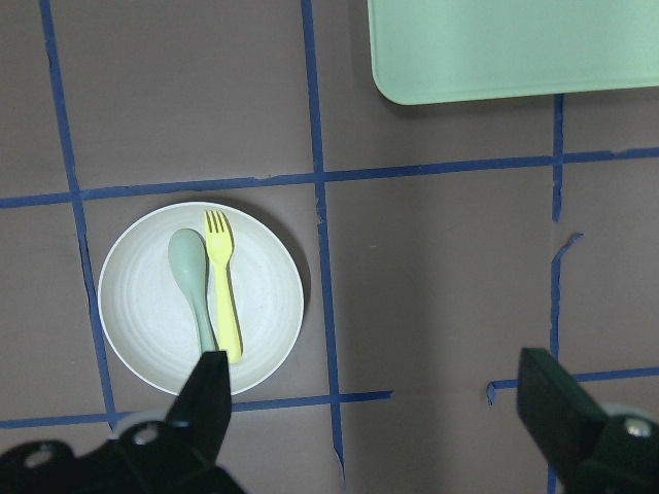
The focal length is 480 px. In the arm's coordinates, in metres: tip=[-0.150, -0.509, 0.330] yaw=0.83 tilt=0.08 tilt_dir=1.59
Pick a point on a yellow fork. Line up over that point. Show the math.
Yellow fork: pixel (222, 288)
Going straight down, the gripper lands at: (338, 233)
Error right in the image ~ -0.119 m
Error up in the image ~ -0.053 m
Image right, in the arm's axes = (cos(yaw), sin(yaw)) = (cos(0.83), sin(0.83)) = (0.675, 0.738)
Image up, in the arm's axes = (-sin(yaw), cos(yaw)) = (-0.738, 0.675)
Move = error right * image right + error up * image up = -0.119 * (0.675, 0.738) + (-0.053) * (-0.738, 0.675) = (-0.041, -0.124) m
New position = tip + move = (-0.150, -0.509) + (-0.041, -0.124) = (-0.191, -0.633) m
Length of the move = sqrt((-0.041)**2 + (-0.124)**2) = 0.131 m
Lined up already (within 0.02 m)? 0.131 >= 0.02, so no
